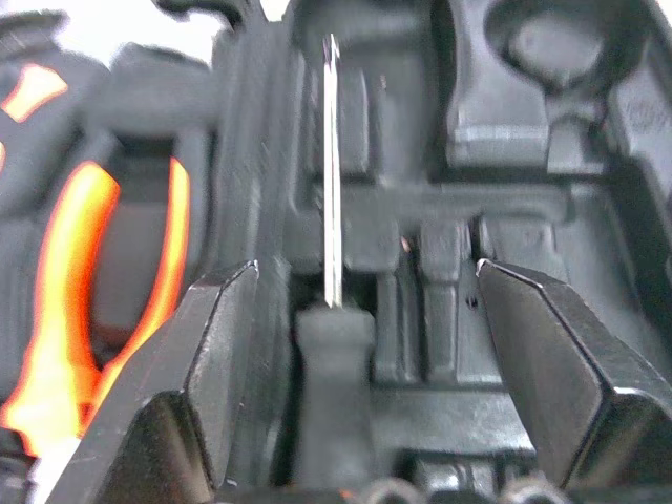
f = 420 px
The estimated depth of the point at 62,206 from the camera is 4.9 inches.
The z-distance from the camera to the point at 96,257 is 4.9 inches.
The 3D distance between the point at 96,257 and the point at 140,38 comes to 3.5 inches.
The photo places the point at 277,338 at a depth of 4.3 inches.
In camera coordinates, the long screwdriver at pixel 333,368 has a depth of 4.1 inches.
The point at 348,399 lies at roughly 4.0 inches from the camera.
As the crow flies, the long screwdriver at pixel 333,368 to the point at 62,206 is 3.7 inches.
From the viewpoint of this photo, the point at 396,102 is 5.7 inches away.
